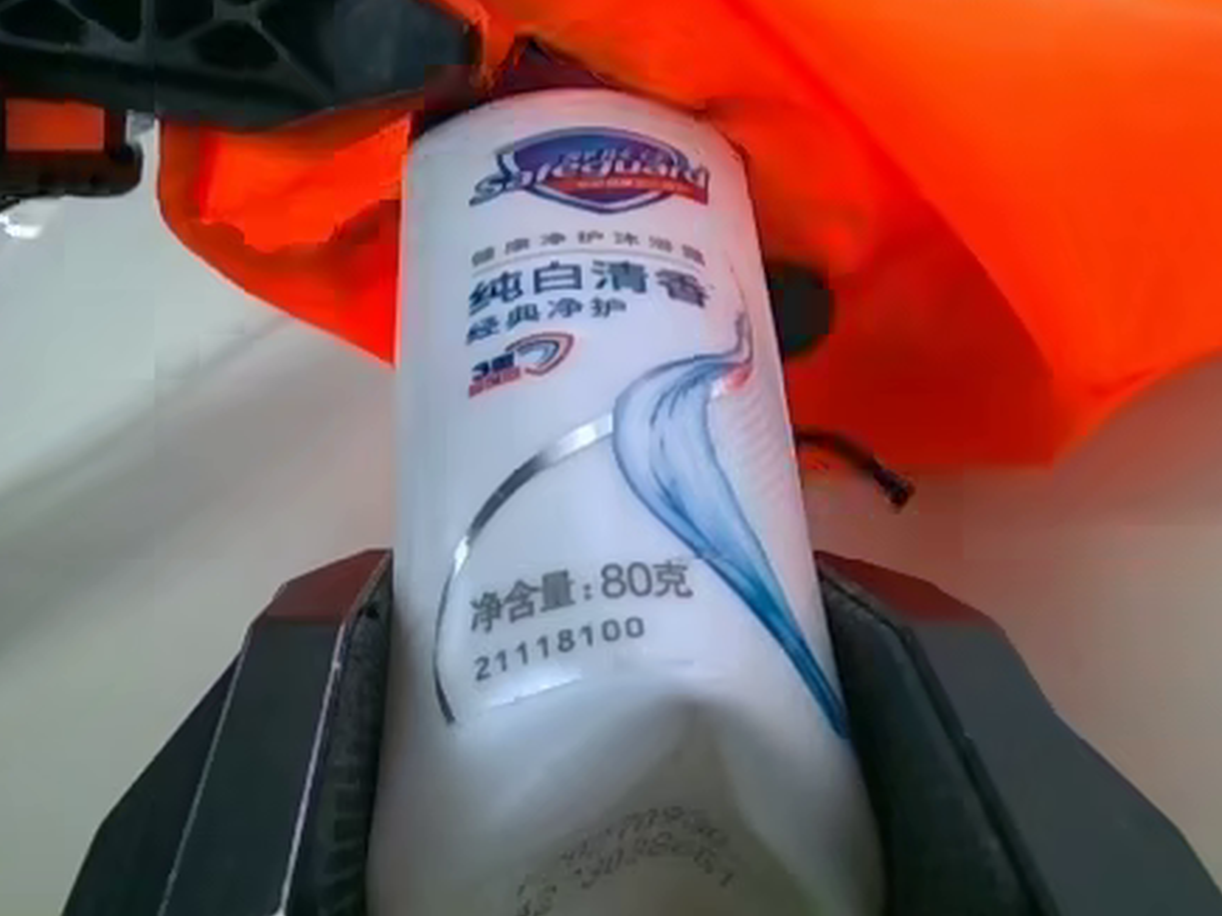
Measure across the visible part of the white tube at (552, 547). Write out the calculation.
Actual size ≈ 3.2 cm
Endpoints: (395, 552), (807, 540)
Size in pixels = √((807 − 395)² + (552 − 540)²) = 412 px
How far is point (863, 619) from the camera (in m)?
0.076
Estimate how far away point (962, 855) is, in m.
0.061
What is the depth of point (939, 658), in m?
0.069
